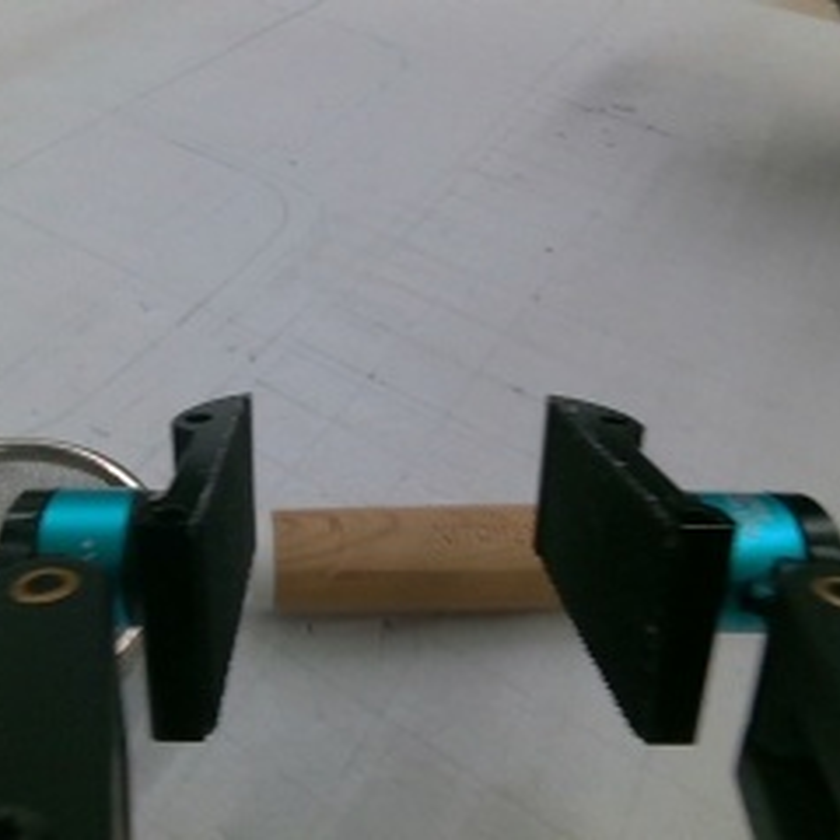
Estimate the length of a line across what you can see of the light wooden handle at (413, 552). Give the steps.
Physical span ≈ 2.1 cm
Opposite edges: (413, 510), (415, 612)
Span in pixels = √((415 − 413)² + (612 − 510)²) = 102 px
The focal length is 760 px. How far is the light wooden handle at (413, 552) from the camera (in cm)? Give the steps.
Depth = focal length × physical span / span in pixels = 760 × 2.1 / 102 = 15.6 cm
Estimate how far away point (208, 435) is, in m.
0.099
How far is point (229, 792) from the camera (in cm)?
13.7
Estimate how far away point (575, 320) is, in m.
0.233
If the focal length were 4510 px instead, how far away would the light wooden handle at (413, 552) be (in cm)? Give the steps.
Depth = focal length × physical span / span in pixels = 4510 × 2.1 / 102 = 92.9 cm
